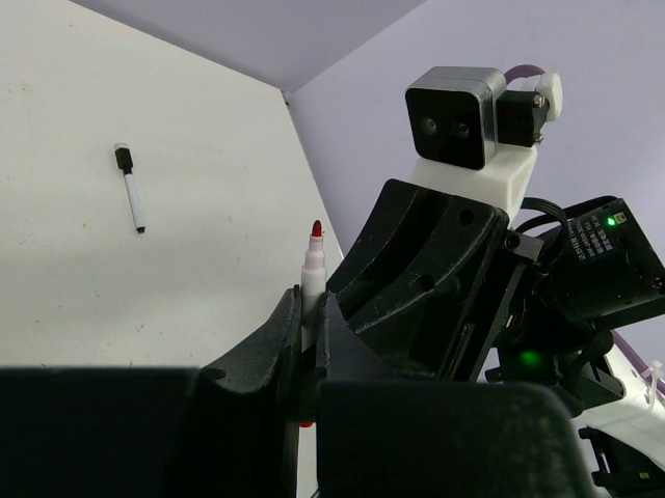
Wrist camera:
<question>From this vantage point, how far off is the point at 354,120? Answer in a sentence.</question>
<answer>I'd estimate 878 mm.</answer>
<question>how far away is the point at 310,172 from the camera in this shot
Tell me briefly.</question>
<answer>Maybe 864 mm.</answer>
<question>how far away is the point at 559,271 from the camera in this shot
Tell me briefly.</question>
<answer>Maybe 222 mm.</answer>
